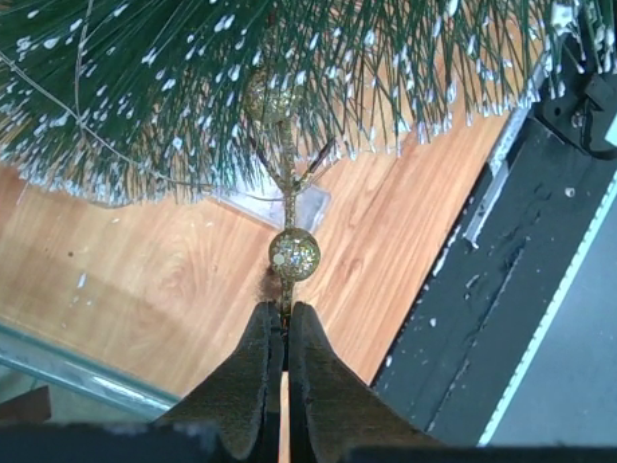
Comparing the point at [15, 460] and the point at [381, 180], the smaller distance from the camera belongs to the point at [15, 460].
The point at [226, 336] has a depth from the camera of 360 millimetres.
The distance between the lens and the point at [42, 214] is 303 millimetres.
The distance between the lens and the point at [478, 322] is 441 millimetres.
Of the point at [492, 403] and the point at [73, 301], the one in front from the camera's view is the point at [73, 301].
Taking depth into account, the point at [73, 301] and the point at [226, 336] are 94 millimetres apart.
